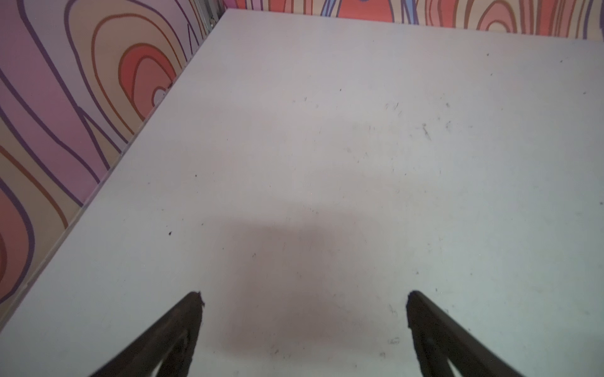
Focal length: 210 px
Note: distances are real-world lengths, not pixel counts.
<question>What's the distance between the spot at (x=233, y=21) and the spot at (x=240, y=26)?</question>
<answer>2 cm.</answer>
<question>What's the distance between the spot at (x=190, y=105) and the spot at (x=279, y=213)?</question>
<answer>17 cm.</answer>
<question>What's the distance between the spot at (x=342, y=294) and the spot at (x=165, y=12)?</question>
<answer>42 cm.</answer>
